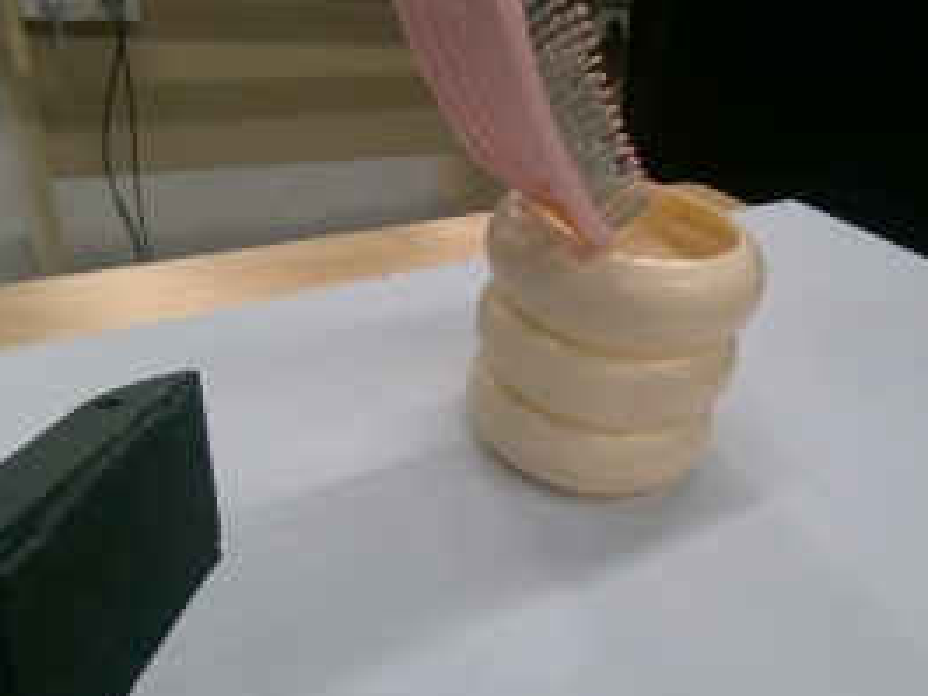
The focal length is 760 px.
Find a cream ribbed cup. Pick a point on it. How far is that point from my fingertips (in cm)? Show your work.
Where the fingertips would meet: pixel (575, 398), depth ≈ 11.2 cm
Cream ribbed cup: pixel (607, 323), depth ≈ 24.8 cm
Ahead = object depth - fingertip depth = 24.8 - 11.2 = 13.6 cm
Right of the fingertips ≈ 2.3 cm
Down from the fingertips ≈ -2.2 cm
Straight-line distance = √(ahead² + right² + down²) = √(13.6² + 2.3² + (-2.2)²) = 14.0 cm
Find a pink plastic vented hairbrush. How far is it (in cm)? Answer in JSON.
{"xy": [495, 19], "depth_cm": 18.6}
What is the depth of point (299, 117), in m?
1.54
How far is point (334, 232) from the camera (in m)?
2.08
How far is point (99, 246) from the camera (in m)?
1.76
